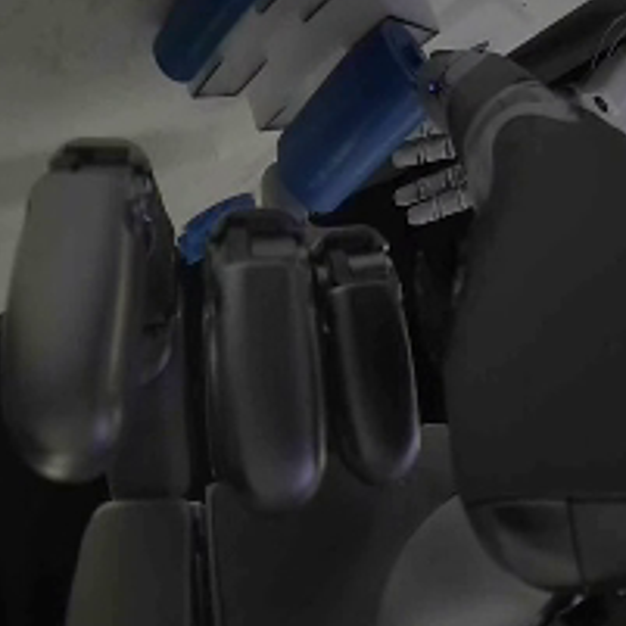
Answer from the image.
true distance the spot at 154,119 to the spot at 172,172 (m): 0.056
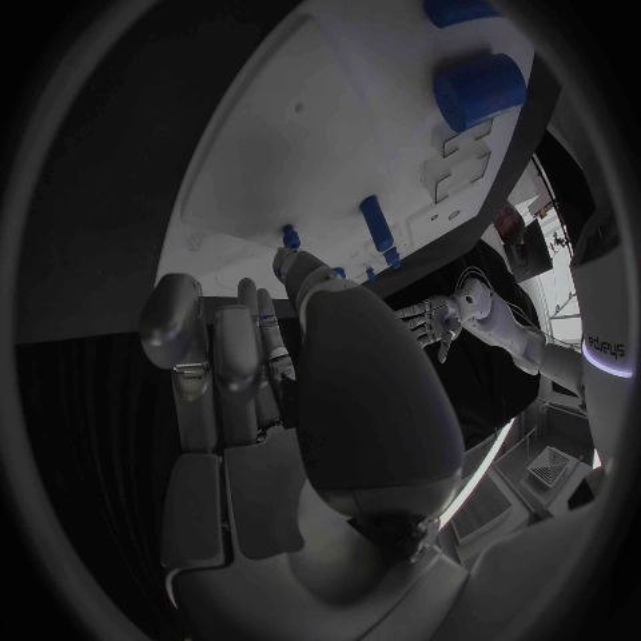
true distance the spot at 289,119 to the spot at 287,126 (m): 0.003
